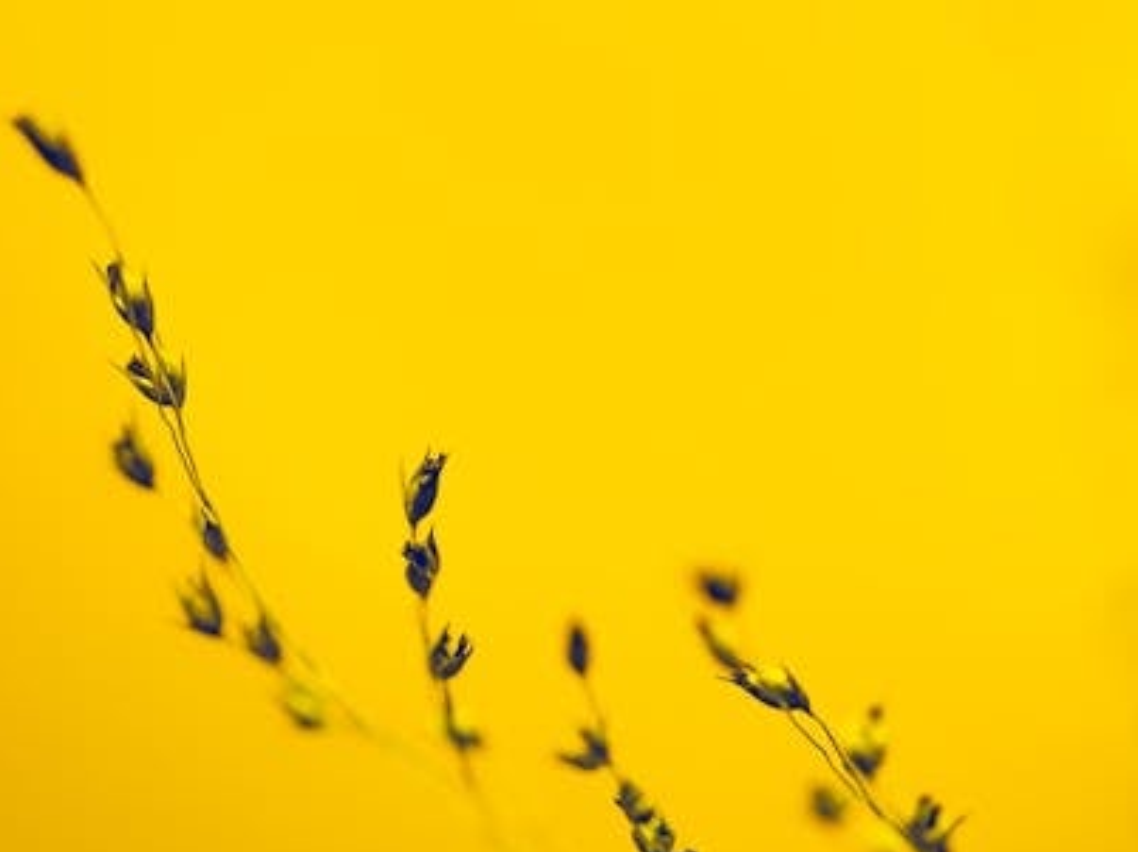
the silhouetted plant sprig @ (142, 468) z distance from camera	19 centimeters.
